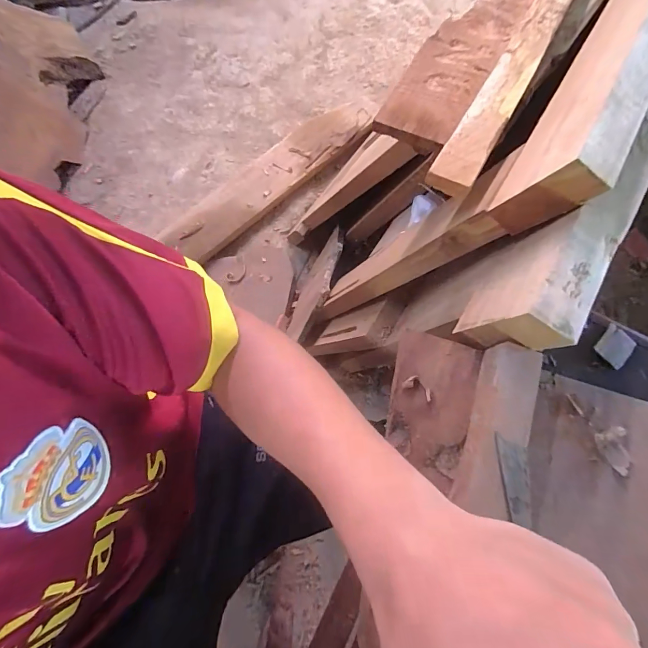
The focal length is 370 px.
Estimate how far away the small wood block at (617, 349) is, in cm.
34.2
